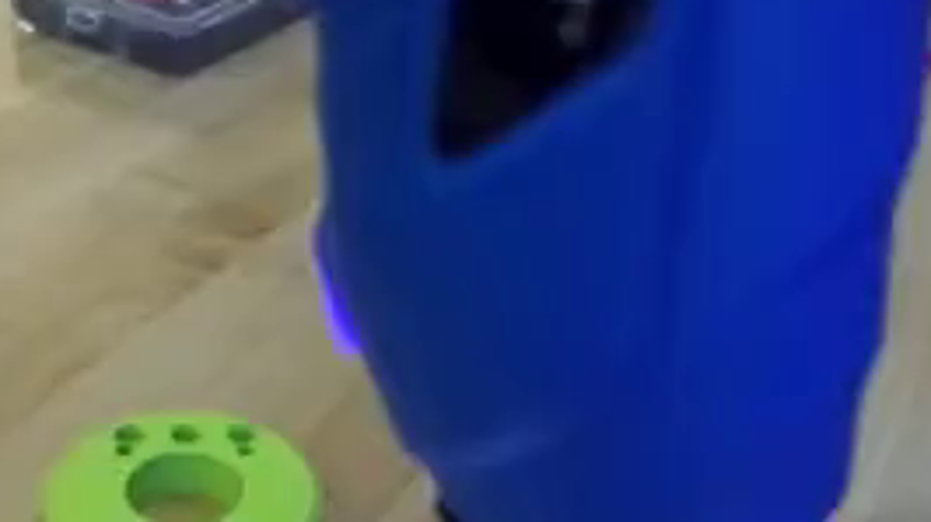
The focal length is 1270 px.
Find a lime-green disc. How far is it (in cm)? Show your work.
Location: (187, 492)
Opposite edges: (43, 518), (320, 518)
Size in pixels = 320 − 43 = 277 px
Physical size ≈ 8.6 cm
Depth = focal length × physical size / size in pixels = 1270 × 8.6 / 277 = 39.4 cm
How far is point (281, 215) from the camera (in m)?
0.60
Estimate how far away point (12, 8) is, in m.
0.77
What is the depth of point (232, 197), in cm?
61.3
